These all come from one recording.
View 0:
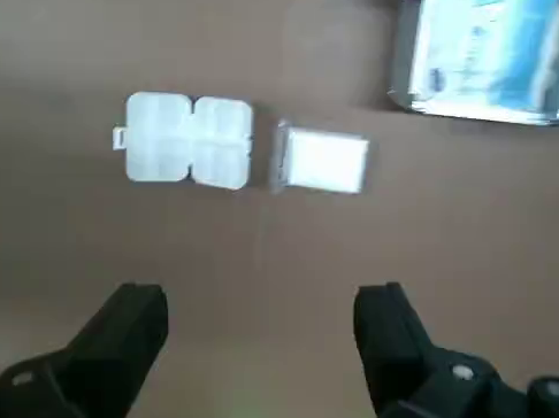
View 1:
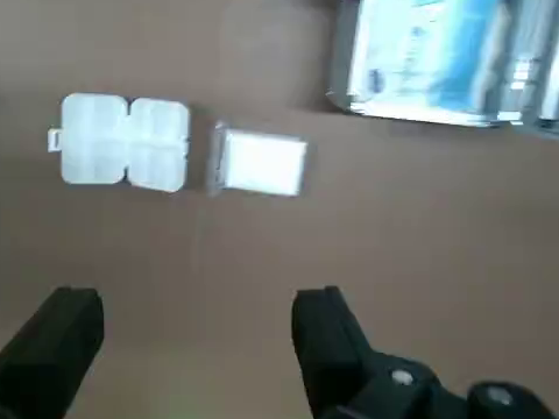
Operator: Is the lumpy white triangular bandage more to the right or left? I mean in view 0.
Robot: left
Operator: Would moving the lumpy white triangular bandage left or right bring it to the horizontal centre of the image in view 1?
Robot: right
